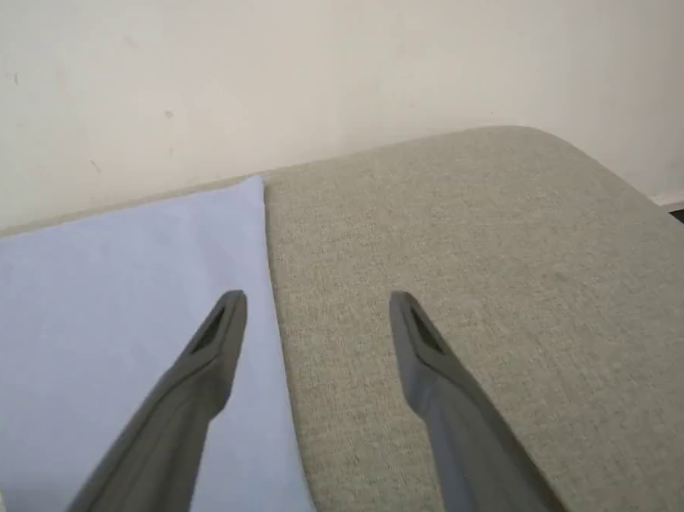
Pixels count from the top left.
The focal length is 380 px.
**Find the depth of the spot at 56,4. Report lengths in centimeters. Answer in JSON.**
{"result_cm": 36.5}

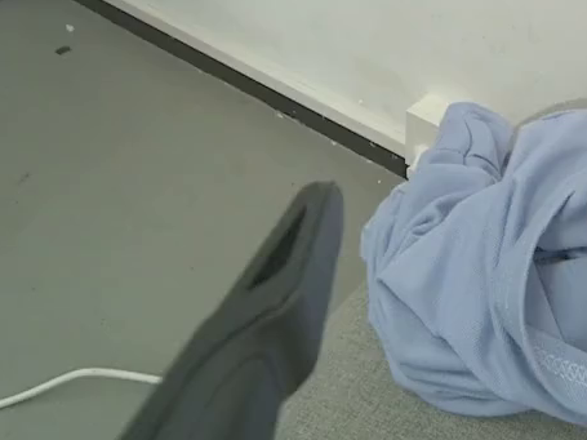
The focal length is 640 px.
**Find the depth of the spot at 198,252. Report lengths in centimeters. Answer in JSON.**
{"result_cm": 87.3}

